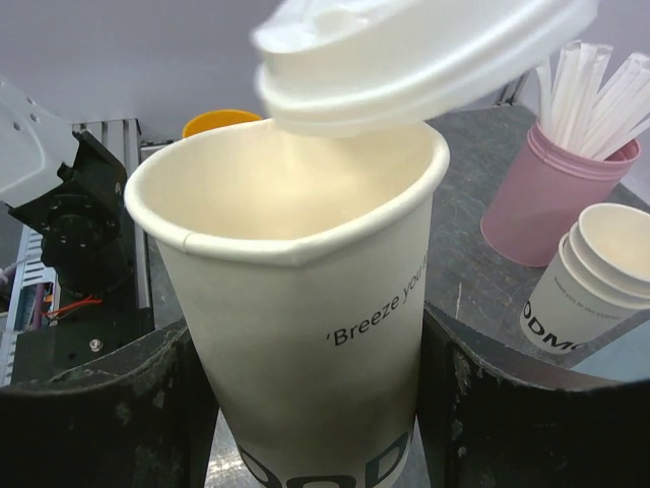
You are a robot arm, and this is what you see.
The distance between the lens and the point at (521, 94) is 807 millimeters.
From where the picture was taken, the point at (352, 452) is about 99 millimeters away.
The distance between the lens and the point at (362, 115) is 98 millimeters.
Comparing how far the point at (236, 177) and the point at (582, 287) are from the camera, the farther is the point at (582, 287).
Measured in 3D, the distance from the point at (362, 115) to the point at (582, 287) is 318 millimeters.
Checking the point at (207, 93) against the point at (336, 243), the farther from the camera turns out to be the point at (207, 93).
